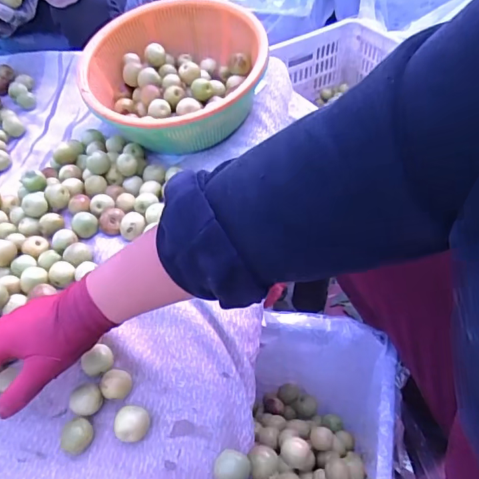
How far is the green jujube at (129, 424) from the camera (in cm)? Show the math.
Edges: (131, 404), (131, 443)
True size ≈ 3.4 cm
Apparent size = 443 - 404 = 39 px
Focal length ≈ 460 px
Distance from the camera = focal length * true size / apparent size = 460 * 3.4 / 39 = 40.1 cm
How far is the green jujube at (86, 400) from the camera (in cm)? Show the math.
Edges: (69, 400), (103, 400)
True size ≈ 3.2 cm
Apparent size = 103 - 69 = 34 px
Distance from the camera = focal length * true size / apparent size = 460 * 3.2 / 34 = 43.3 cm
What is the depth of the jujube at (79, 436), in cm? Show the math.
Edges: (77, 417), (77, 455)
True size ≈ 3.4 cm
Apparent size = 455 - 417 = 38 px
Distance from the camera = focal length * true size / apparent size = 460 * 3.4 / 38 = 41.2 cm
